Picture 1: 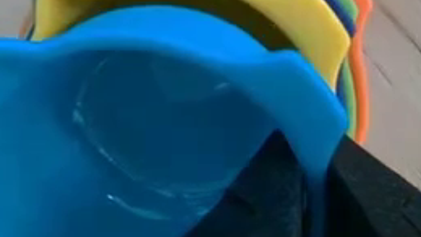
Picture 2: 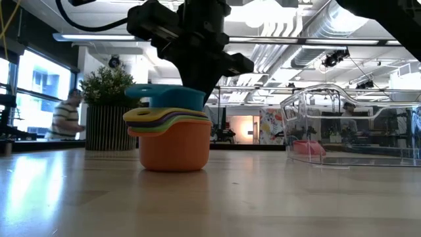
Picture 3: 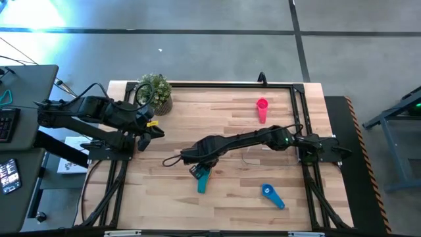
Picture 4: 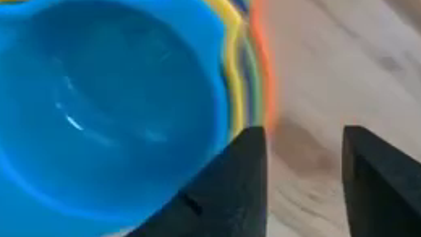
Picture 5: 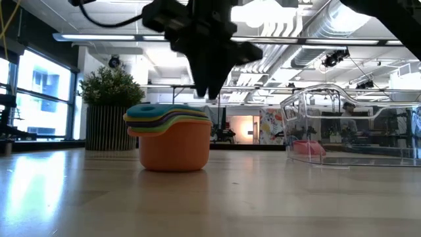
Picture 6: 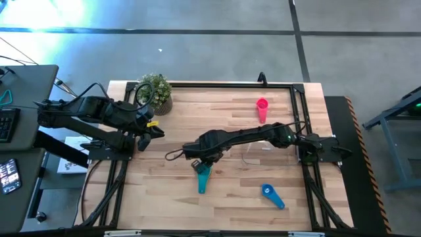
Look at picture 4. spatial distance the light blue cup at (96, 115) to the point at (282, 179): 3 inches
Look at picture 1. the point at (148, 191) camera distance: 5 inches
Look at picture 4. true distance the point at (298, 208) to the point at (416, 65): 3 inches
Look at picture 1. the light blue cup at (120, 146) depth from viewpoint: 5 inches
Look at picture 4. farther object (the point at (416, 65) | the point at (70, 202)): the point at (416, 65)
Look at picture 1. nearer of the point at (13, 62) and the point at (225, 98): the point at (13, 62)
